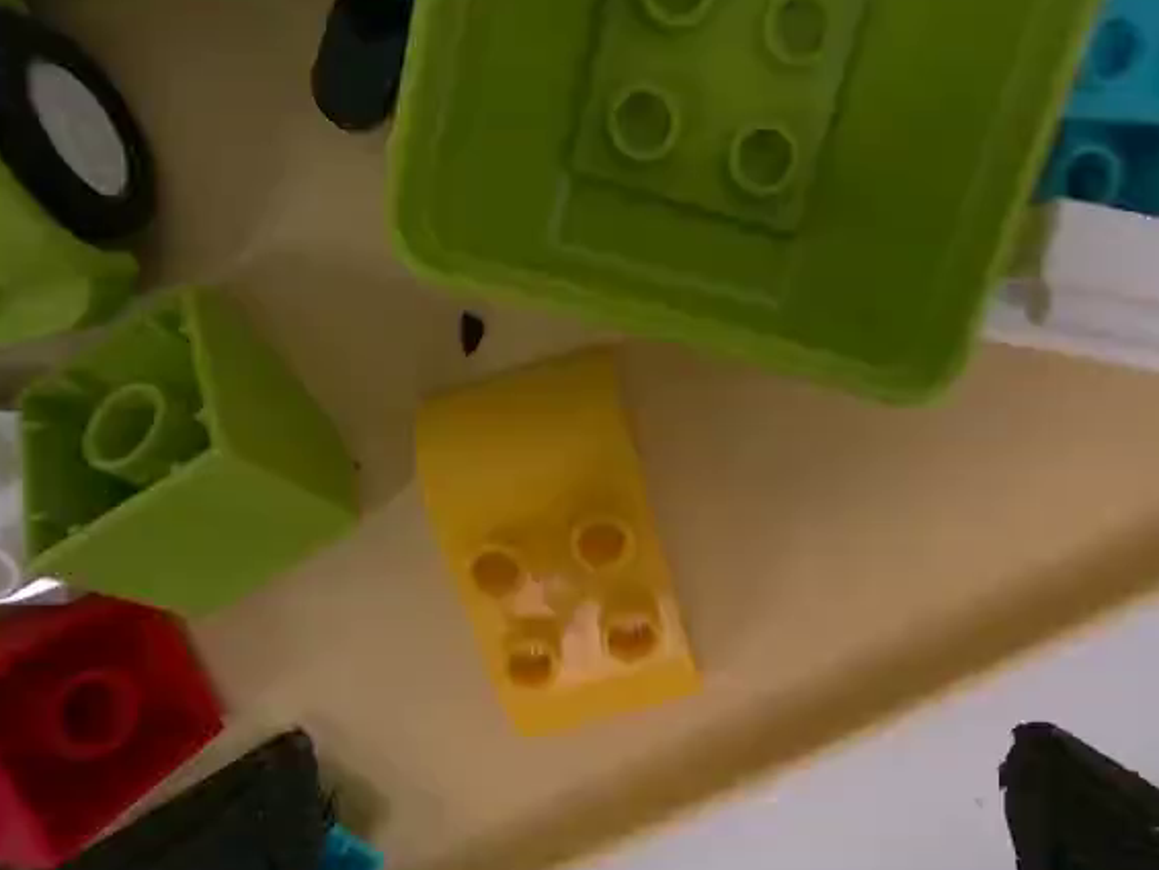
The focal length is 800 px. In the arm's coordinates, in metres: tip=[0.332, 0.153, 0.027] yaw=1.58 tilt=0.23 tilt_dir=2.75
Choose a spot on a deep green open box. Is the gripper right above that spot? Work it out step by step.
Deep green open box: at (749, 167)
Where the gripper would land: (648, 647)
Gap right in the picture ≈ 0.014 m
Gap up in the picture ≈ 0.071 m
Picture right, in the arm's axes = (cos(yaw), sin(yaw)) = (cos(1.58), sin(1.58)) = (-0.009, 1.000)
Picture up, in the arm's axes = (-sin(yaw), cos(yaw)) = (-1.000, -0.009)
Move = gap right × picture right + gap up × picture up = 0.014 × (-0.009, 1.000) + 0.071 × (-1.000, -0.009) = (-0.071, 0.013) m
Goal = tip + move = (0.332, 0.153) + (-0.071, 0.013) = (0.261, 0.166) m
Length of the move = √((-0.071)² + 0.013²) = 0.072 m
Lined up (within 0.02 m)? 0.072 ≥ 0.02, so no
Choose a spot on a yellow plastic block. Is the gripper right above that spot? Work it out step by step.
Yellow plastic block: at (563, 546)
Where the gripper would land: (648, 647)
Gap right in the picture ≈ -0.013 m
Gap up in the picture ≈ 0.017 m
Picture right, in the arm's axes = (cos(yaw), sin(yaw)) = (cos(1.58), sin(1.58)) = (-0.009, 1.000)
Picture up, in the arm's axes = (-sin(yaw), cos(yaw)) = (-1.000, -0.009)
Move = gap right × picture right + gap up × picture up = -0.013 × (-0.009, 1.000) + 0.017 × (-1.000, -0.009) = (-0.017, -0.013) m
Goal = tip + move = (0.332, 0.153) + (-0.017, -0.013) = (0.315, 0.140) m
Length of the move = √((-0.017)² + (-0.013)²) = 0.021 m
Lined up (within 0.02 m)? 0.021 ≥ 0.02, so no
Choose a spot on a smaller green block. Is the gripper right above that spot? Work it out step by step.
Smaller green block: at (226, 444)
Where the gripper would land: (648, 647)
Gap right in the picture ≈ -0.055 m
Gap up in the picture ≈ 0.037 m
Picture right, in the arm's axes = (cos(yaw), sin(yaw)) = (cos(1.58), sin(1.58)) = (-0.009, 1.000)
Picture up, in the arm's axes = (-sin(yaw), cos(yaw)) = (-1.000, -0.009)
Move = gap right × picture right + gap up × picture up = -0.055 × (-0.009, 1.000) + 0.037 × (-1.000, -0.009) = (-0.037, -0.055) m
Goal = tip + move = (0.332, 0.153) + (-0.037, -0.055) = (0.295, 0.098) m
Length of the move = √((-0.037)² + (-0.055)²) = 0.066 m
Lined up (within 0.02 m)? 0.066 ≥ 0.02, so no
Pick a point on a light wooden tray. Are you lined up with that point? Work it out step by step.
Light wooden tray: at (874, 538)
Where the gripper would land: (648, 647)
Gap right in the picture ≈ 0.043 m
Gap up in the picture ≈ 0.011 m
Picture right, in the arm's axes = (cos(yaw), sin(yaw)) = (cos(1.58), sin(1.58)) = (-0.009, 1.000)
Picture up, in the arm's axes = (-sin(yaw), cos(yaw)) = (-1.000, -0.009)
Move = gap right × picture right + gap up × picture up = 0.043 × (-0.009, 1.000) + 0.011 × (-1.000, -0.009) = (-0.011, 0.043) m
Goal = tip + move = (0.332, 0.153) + (-0.011, 0.043) = (0.321, 0.196) m
Length of the move = √((-0.011)² + 0.043²) = 0.044 m
Lined up (within 0.02 m)? 0.044 ≥ 0.02, so no
